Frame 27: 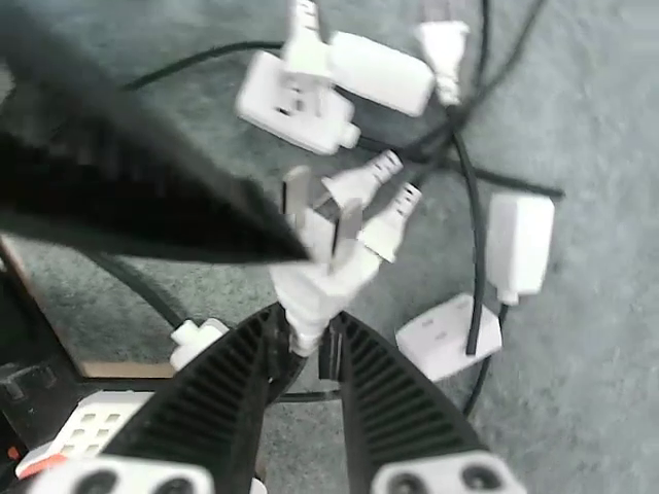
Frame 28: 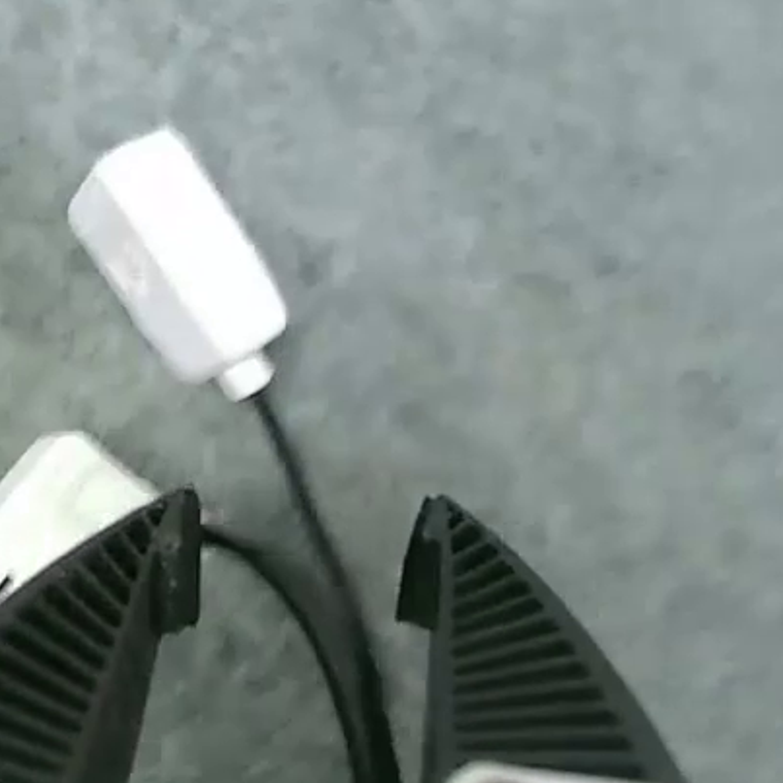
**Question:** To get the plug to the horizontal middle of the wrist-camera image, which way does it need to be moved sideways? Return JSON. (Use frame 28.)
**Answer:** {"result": "right"}

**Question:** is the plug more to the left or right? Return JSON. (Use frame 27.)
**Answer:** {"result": "right"}

